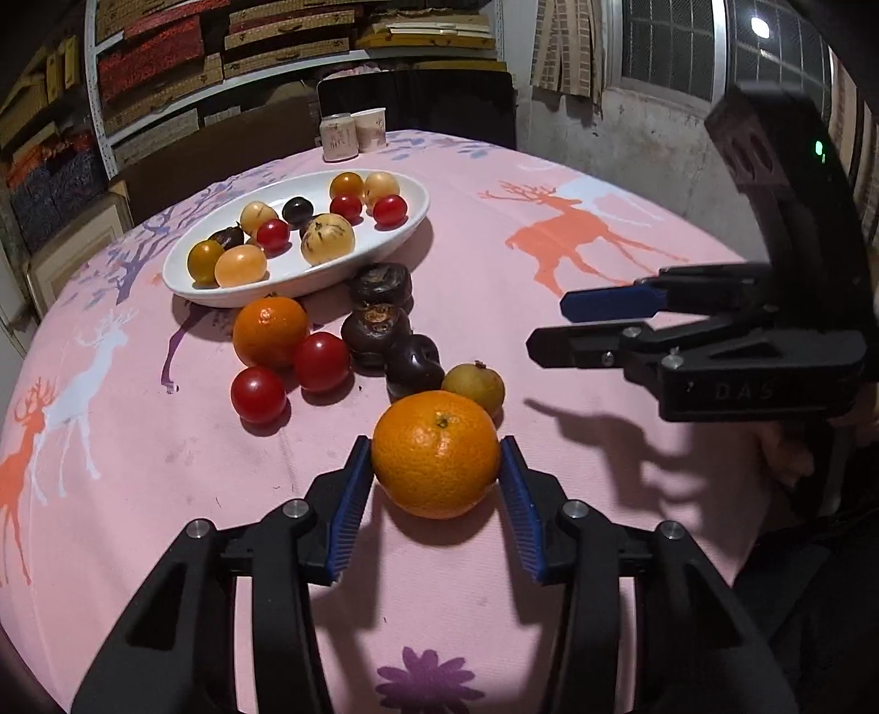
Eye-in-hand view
**Can you tell whether the mandarin at (434,442) is broader than 4 inches?**
No.

